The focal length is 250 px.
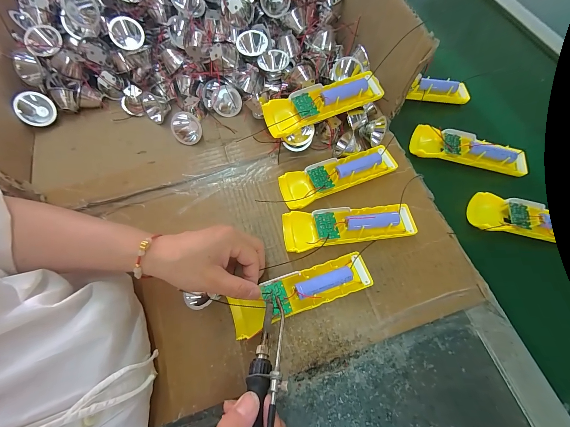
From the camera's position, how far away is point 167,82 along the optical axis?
0.364 meters

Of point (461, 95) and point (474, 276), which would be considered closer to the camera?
point (474, 276)

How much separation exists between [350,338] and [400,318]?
2.36 inches

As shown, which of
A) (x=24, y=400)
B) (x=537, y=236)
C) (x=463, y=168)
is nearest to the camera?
(x=24, y=400)

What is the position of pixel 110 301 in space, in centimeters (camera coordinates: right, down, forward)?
(-16.3, 8.2, 23.5)

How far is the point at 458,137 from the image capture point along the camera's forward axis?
35.0cm

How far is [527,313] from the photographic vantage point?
458mm

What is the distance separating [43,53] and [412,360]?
1.874 ft

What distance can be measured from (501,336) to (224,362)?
0.976 feet

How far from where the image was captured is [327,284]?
0.893 feet

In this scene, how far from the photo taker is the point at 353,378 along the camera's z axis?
0.267 m

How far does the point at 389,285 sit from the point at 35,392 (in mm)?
311

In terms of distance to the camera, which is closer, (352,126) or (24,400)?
(24,400)

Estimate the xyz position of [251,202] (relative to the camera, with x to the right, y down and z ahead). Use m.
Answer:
(-0.046, -0.015, 0.341)

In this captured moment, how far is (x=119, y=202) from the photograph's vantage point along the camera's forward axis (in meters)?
0.328

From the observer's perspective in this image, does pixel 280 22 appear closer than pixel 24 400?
No

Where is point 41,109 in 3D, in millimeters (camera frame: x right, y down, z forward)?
(-339, -145, 351)

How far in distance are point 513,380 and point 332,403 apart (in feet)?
0.604

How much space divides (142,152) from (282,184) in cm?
20.1

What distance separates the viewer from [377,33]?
343 millimetres

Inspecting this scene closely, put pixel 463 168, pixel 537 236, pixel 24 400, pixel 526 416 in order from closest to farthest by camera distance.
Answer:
1. pixel 24 400
2. pixel 526 416
3. pixel 537 236
4. pixel 463 168

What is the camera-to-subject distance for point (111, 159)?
34.4 cm

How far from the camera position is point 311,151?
36.9 cm
